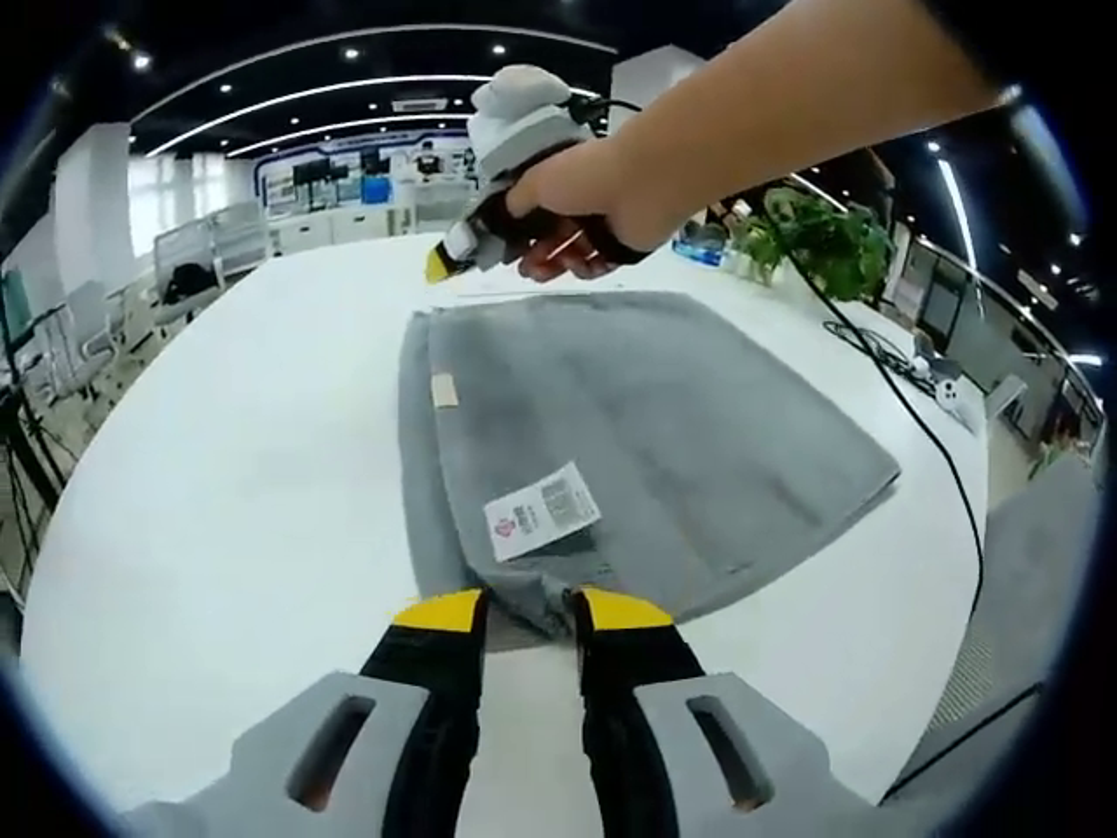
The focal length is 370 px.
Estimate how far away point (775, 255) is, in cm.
65.0
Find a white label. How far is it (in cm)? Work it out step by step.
Position in the image: (541, 510)
Opposite edges: (491, 538), (587, 491)
Apparent size = √((587 - 491)² + (538 - 491)²) = 107 px
Actual size ≈ 4.9 cm
Distance from the camera = focal length × actual size / apparent size = 370 × 4.9 / 107 = 16.9 cm
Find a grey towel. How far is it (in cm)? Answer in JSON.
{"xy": [665, 437], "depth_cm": 23.5}
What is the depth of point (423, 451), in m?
0.205
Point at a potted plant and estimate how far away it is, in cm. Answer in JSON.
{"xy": [821, 245], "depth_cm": 55.2}
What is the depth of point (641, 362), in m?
0.322
